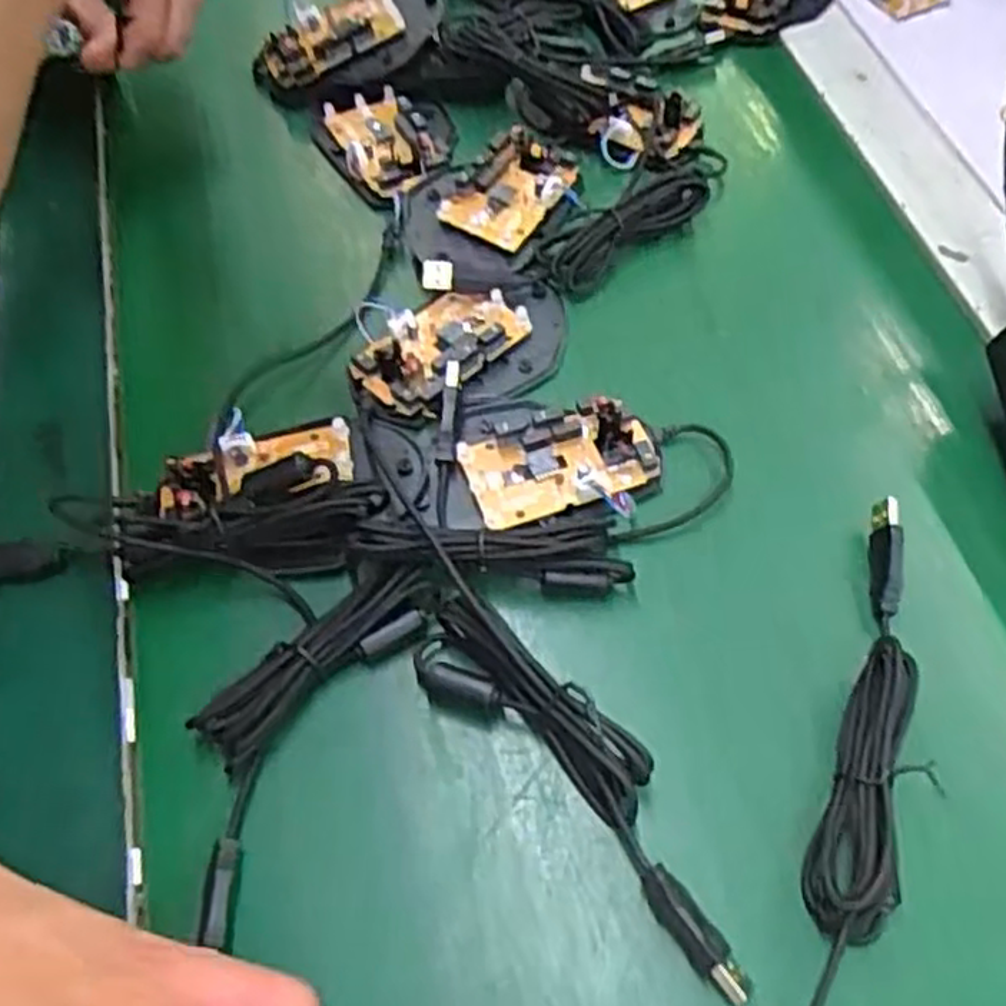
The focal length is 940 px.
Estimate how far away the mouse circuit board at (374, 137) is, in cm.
54.0
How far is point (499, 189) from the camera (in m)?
0.496
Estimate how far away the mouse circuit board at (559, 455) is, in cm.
40.3
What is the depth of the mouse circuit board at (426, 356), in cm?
44.4
